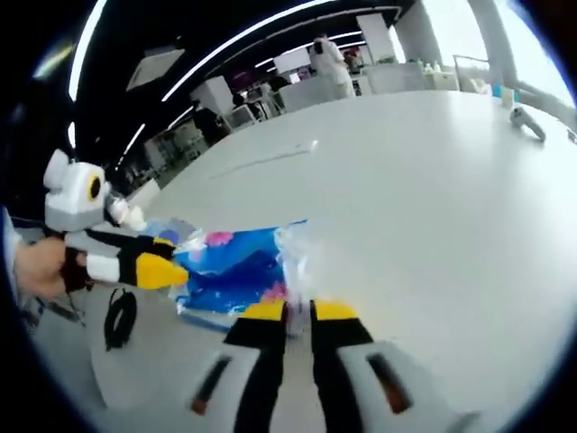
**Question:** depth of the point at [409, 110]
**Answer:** 361 mm

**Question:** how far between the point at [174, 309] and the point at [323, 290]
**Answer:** 163 mm

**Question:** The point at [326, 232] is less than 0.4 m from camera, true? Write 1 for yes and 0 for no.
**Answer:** 1

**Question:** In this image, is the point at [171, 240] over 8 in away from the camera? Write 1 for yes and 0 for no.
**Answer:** 1

